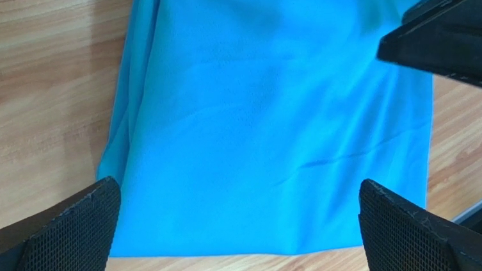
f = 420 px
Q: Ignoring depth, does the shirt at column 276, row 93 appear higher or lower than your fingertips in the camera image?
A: Higher.
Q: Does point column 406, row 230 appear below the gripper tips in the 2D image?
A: Yes.
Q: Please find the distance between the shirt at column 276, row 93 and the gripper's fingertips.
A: 10.8 centimeters.
